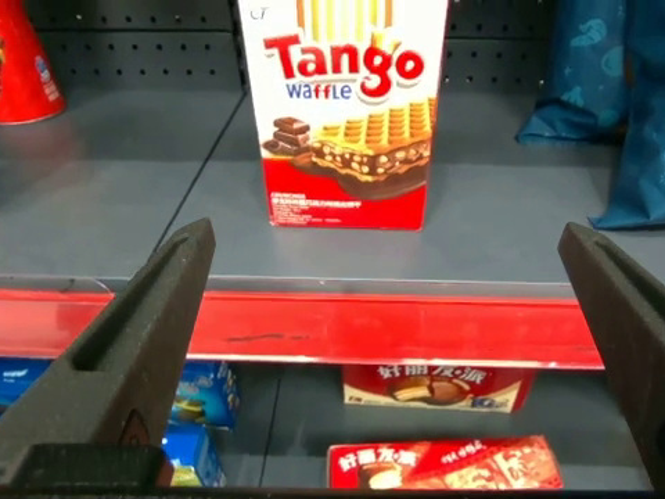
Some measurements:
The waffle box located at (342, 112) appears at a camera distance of 26 cm.
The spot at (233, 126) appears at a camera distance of 43 cm.
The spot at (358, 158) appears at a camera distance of 28 cm.
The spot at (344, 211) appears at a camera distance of 30 cm.
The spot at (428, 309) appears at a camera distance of 26 cm.
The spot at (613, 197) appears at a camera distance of 30 cm.
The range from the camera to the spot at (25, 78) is 43 cm.
